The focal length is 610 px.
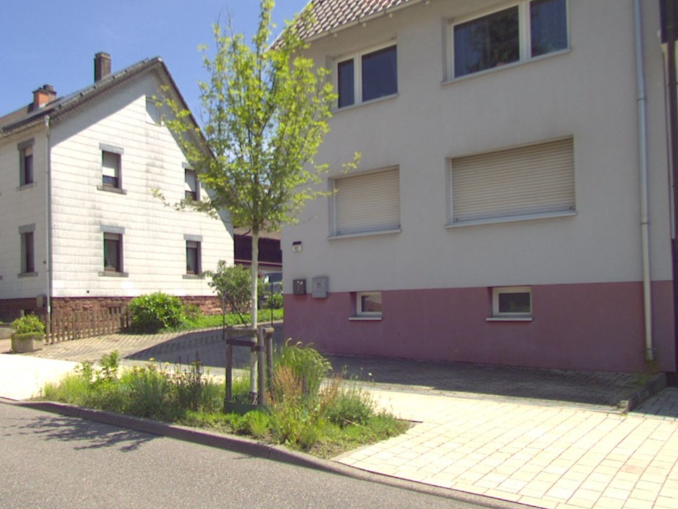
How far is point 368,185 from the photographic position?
43.7 feet

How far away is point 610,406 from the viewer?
26.3 ft

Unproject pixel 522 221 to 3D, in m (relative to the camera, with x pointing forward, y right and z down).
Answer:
(11.48, 3.17, -0.56)

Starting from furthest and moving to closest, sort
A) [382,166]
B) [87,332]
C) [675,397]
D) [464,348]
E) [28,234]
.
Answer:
1. [28,234]
2. [87,332]
3. [382,166]
4. [464,348]
5. [675,397]

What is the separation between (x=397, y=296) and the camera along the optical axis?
12.6 m

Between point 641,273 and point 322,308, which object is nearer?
point 641,273

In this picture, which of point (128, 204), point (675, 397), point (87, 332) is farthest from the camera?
point (128, 204)

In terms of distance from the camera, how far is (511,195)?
1186 cm

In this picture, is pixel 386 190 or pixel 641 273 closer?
pixel 641 273

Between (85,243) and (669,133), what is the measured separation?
17.1 meters

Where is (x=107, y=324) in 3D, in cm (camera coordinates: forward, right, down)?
(1765, -709, 209)

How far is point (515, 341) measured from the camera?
37.4ft

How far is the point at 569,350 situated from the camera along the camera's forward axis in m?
10.9

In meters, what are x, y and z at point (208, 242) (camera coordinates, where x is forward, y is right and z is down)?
(25.73, -5.65, -0.51)

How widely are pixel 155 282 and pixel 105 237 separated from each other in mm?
2712

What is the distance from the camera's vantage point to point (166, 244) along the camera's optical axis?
2366 cm

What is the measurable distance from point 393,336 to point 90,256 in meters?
12.7

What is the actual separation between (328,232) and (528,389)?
225 inches

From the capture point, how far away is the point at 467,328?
11.8 metres

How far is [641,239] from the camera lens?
1053 centimetres

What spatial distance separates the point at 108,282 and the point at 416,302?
13.1m

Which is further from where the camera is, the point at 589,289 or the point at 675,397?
the point at 589,289

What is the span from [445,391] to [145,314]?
11101mm
